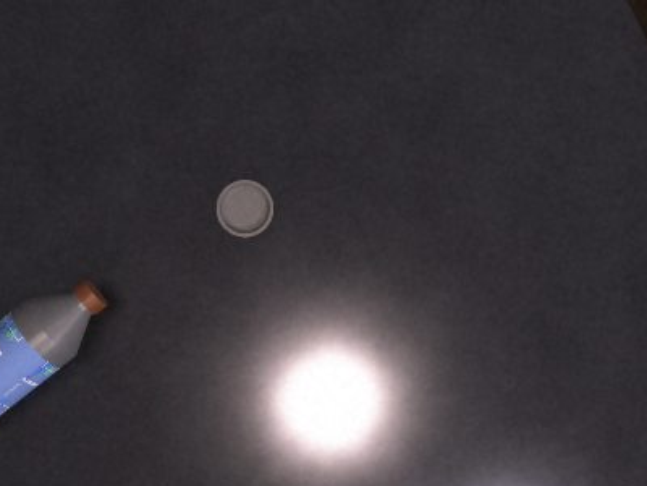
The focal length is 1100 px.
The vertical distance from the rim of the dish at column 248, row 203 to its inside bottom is 8 mm.
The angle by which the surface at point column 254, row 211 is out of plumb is 90 degrees.
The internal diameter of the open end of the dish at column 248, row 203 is 46 mm.
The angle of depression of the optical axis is 84 degrees.
